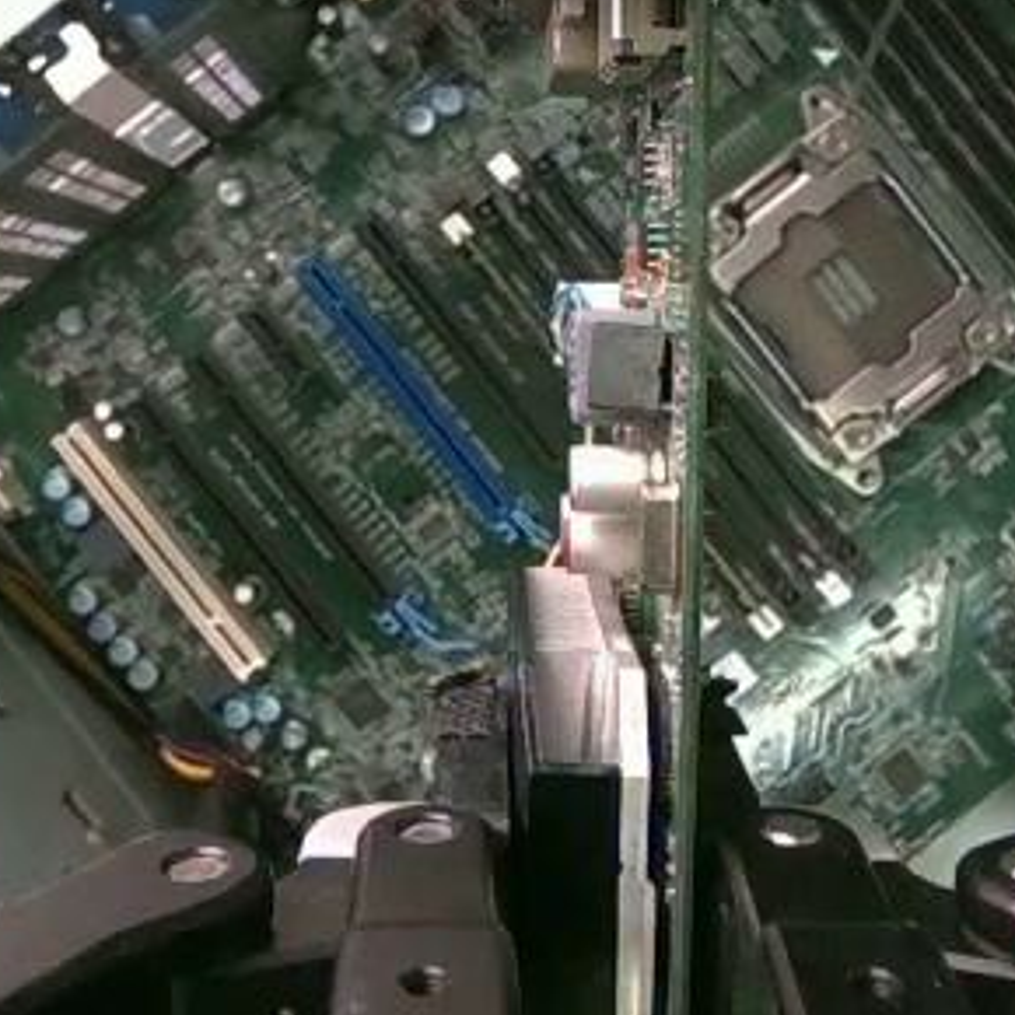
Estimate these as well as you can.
The CPU socket is approximately 2.9 in in width.
From the lens, the CPU socket is about 15.6 in away.
